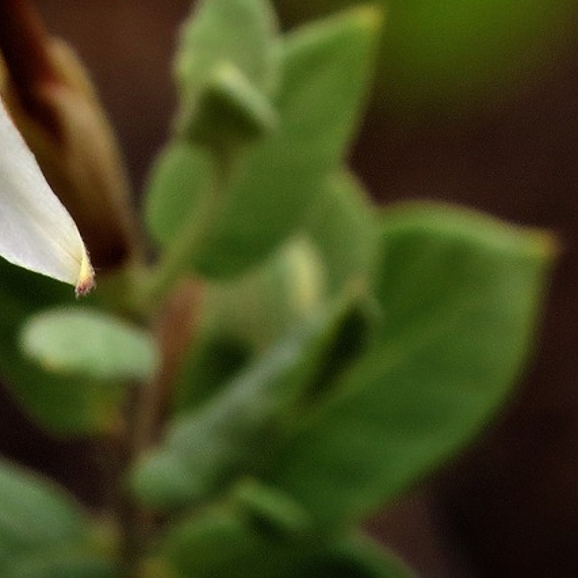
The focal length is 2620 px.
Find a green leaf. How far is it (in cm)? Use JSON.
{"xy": [418, 360], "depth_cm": 19.0}
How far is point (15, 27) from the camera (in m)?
0.165
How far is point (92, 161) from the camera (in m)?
0.172
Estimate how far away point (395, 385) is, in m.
0.189
